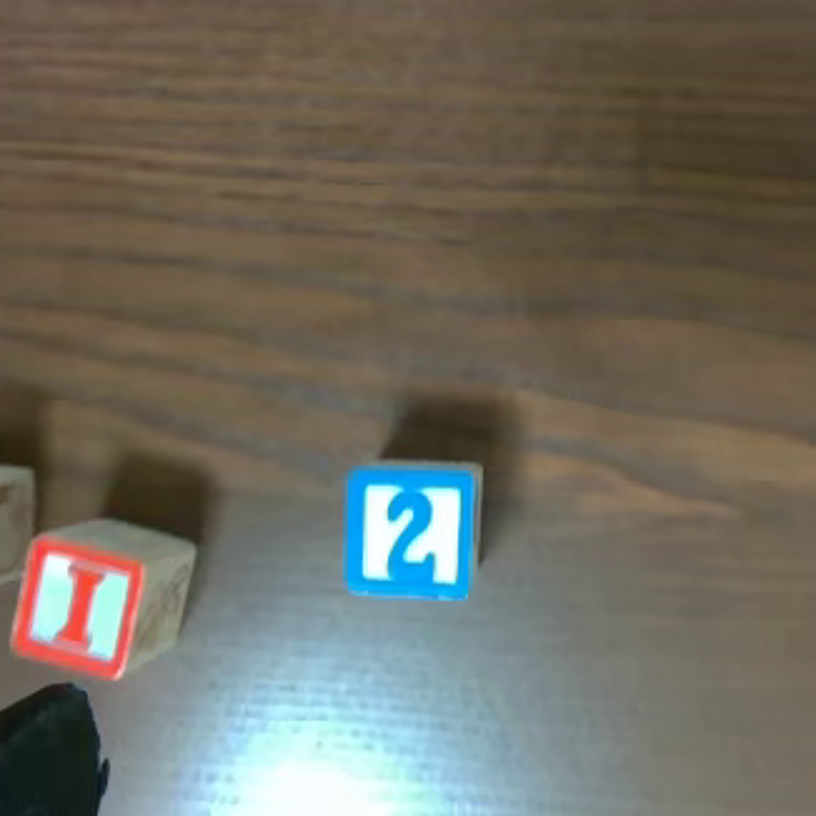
grip width for the blue-bordered block - 31 mm
straight-line distance the blue-bordered block near (406, 499) to the red-faced cube near (101, 609) - 80 mm
